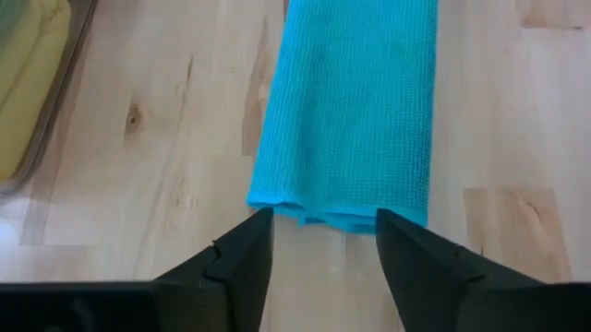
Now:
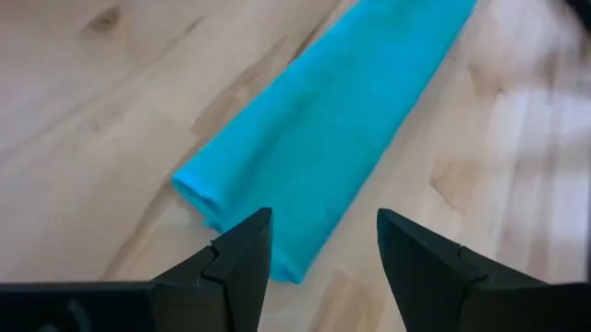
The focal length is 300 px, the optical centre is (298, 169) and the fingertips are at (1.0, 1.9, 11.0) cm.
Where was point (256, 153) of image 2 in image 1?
[303, 133]
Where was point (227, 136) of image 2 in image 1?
[269, 136]
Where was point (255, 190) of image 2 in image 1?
[319, 169]
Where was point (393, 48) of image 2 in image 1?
out of view
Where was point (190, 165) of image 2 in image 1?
[254, 182]
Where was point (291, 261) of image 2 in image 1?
[402, 209]
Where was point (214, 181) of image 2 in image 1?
[278, 184]
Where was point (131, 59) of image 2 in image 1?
[166, 132]
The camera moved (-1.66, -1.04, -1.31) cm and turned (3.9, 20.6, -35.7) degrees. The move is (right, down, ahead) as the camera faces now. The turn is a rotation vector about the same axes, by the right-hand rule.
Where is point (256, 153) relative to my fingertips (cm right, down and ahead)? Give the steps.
In image 1: (303, 133)
Lens distortion: small
Corrected for the turn = (303, 133) rotated by (-3.9, -20.6, 35.7) degrees = (214, 128)
Shift in x = 214 - 256 = -42 px
Pixels from centre = 214 - 298 = -84 px
Depth = (focal length × move right - pixels from centre × move ahead) / shift = (300 × (-1.66) - (-84) × (-1.31)) / (-42) = (-498 - 110.04) / (-42) = -608.04 / (-42) = 14.5 cm
Right of the camera = (x - centre x) × depth / focal length = (256 - 298) × 14.5 / 300 = -2.0 cm
Down from the camera = (y - centre y) × depth / focal length = (153 - 169) × 14.5 / 300 = -0.8 cm
From the fingertips = (right, down, depth) - fingertips = (-2.0, -0.8, 14.5) - (1.0, 1.9, 11.0) = (-3.0, -2.7, 3.5) cm
Between the fingers? no
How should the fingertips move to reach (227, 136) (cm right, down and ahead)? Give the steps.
In image 1: (269, 136)
Lens distortion: small
Corrected for the turn = (269, 136) rotated by (-3.9, -20.6, 35.7) degrees = (181, 107)
Shift in x = 181 - 227 = -46 px
Pixels from centre = 181 - 298 = -117 px
Depth = (focal length × move right - pixels from centre × move ahead) / shift = (300 × (-1.66) - (-117) × (-1.31)) / (-46) = (-498 - 153.27) / (-46) = -651.27 / (-46) = 14.2 cm
Right of the camera = (x - centre x) × depth / focal length = (227 - 298) × 14.2 / 300 = -3.4 cm
Down from the camera = (y - centre y) × depth / focal length = (136 - 169) × 14.2 / 300 = -1.6 cm
From the fingertips = (right, down, depth) - fingertips = (-3.4, -1.6, 14.2) - (1.0, 1.9, 11.0) = (-4.4, -3.5, 3.2) cm
Between the fingers? no
